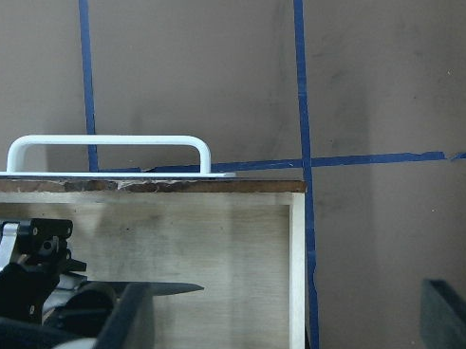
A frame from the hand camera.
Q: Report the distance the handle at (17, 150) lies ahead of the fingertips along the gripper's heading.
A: 0.209m
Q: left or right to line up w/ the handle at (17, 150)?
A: left
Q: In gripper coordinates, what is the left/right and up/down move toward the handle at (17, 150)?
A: 0.207m to the left, 0.022m up
